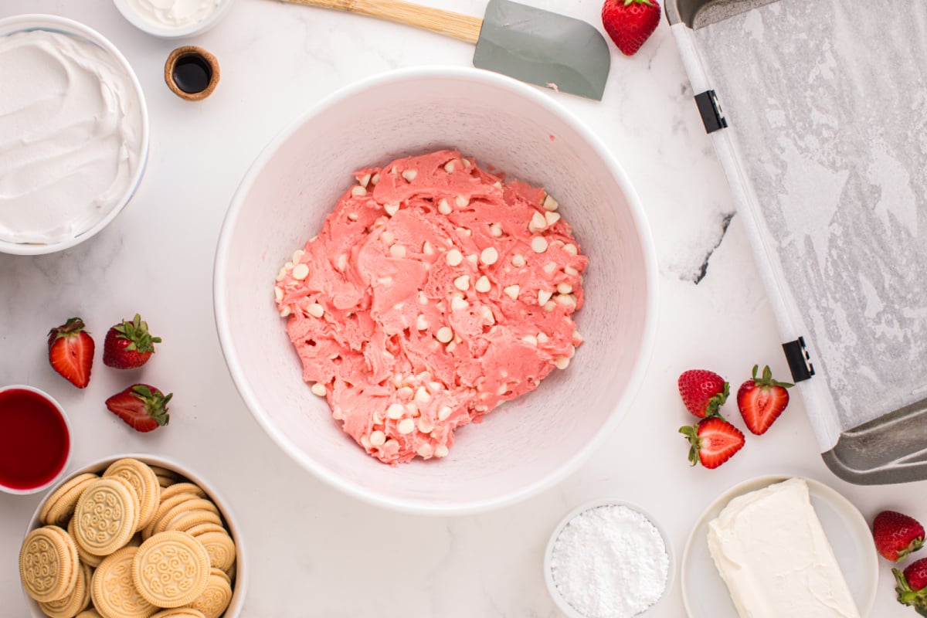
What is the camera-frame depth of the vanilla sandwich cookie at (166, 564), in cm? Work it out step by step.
Opposite edges: (131, 569), (211, 569)
Real size across the view ≈ 5.0 cm
Size in the image = 211 - 131 = 80 px
Focal length ≈ 1310 px
Distance = focal length · real size / size in the image = 1310 · 5.0 / 80 = 81.9 cm
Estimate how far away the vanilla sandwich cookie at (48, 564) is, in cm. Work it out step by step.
Opposite edges: (48, 525), (48, 602)
Real size across the view ≈ 4.8 cm
Size in the image = 602 - 525 = 77 px
Distance = focal length · real size / size in the image = 1310 · 4.8 / 77 = 81.7 cm
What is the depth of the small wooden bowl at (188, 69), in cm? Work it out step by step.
Opposite edges: (164, 73), (220, 73)
Real size across the view ≈ 3.8 cm
Size in the image = 220 - 164 = 56 px
Distance = focal length · real size / size in the image = 1310 · 3.8 / 56 = 88.9 cm
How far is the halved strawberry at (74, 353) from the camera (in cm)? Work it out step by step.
Opposite edges: (78, 317), (78, 388)
Real size across the view ≈ 4.8 cm
Size in the image = 388 - 317 = 71 px
Distance = focal length · real size / size in the image = 1310 · 4.8 / 71 = 88.6 cm
